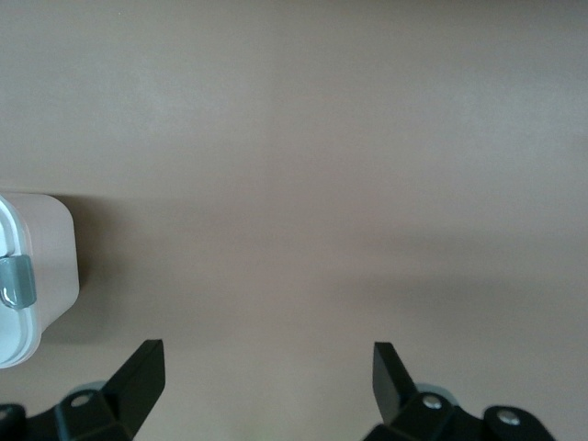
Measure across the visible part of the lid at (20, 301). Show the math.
Physical size ≈ 18.5 cm
Endpoints: (20, 220), (20, 362)
Size in the image = 362 − 220 = 142 px
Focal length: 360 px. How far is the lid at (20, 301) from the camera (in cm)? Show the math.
Distance = focal length × physical size / size in the image = 360 × 18.5 / 142 = 46.9 cm
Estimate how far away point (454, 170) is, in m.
0.548
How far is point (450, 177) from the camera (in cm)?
55.1
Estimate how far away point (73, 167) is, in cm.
55.3
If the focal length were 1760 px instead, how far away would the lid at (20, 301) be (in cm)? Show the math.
Distance = focal length × physical size / size in the image = 1760 × 18.5 / 142 = 229.3 cm
